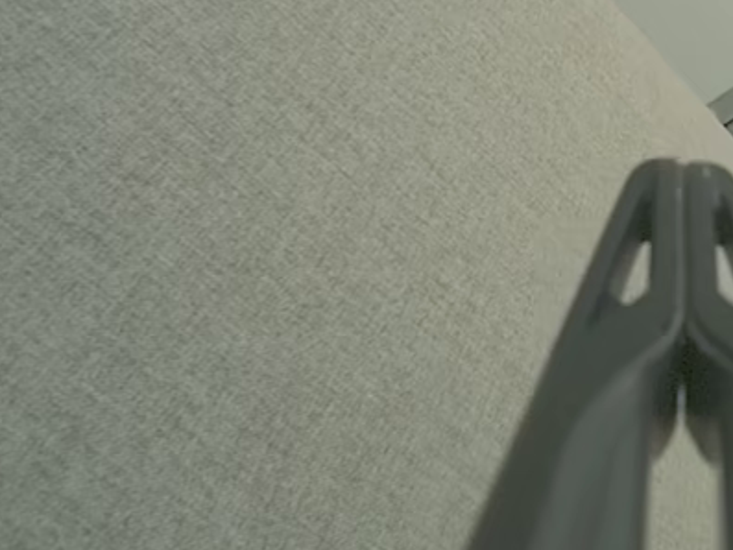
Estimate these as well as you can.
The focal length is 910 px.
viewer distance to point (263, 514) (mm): 220
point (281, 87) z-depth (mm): 271
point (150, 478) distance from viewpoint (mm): 210
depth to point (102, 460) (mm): 207
